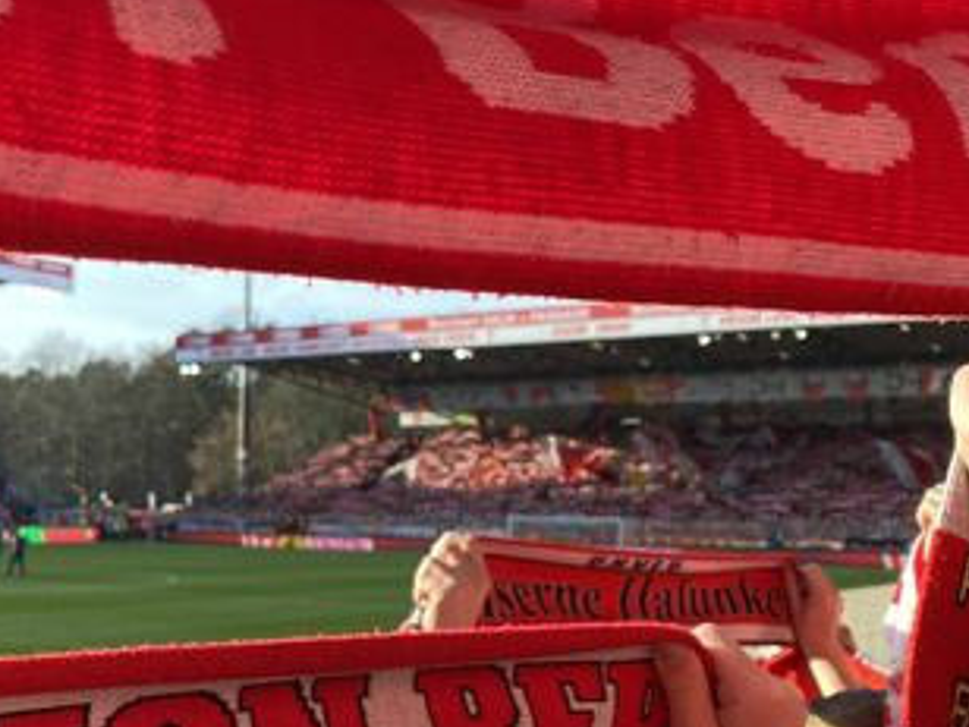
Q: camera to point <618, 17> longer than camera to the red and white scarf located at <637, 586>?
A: no
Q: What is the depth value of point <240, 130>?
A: approx. 2.56 metres
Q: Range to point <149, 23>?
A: approx. 2.55 metres
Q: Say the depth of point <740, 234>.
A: approx. 2.88 metres
